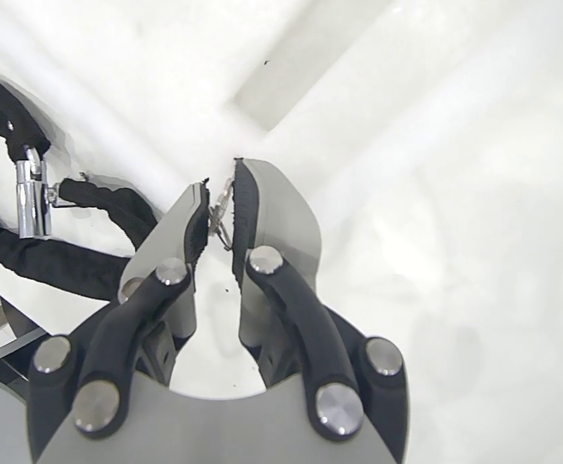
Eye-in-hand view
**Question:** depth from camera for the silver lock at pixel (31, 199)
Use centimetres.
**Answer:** around 17.6 centimetres

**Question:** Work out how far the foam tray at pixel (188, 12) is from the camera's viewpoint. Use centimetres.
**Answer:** around 11.7 centimetres

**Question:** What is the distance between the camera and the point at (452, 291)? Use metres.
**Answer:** around 0.199 metres

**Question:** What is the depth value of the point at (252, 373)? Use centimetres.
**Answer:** around 27.0 centimetres

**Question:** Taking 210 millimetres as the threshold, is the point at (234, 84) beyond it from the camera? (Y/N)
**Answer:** N

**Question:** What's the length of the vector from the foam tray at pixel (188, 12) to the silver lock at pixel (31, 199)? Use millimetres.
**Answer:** around 150 millimetres

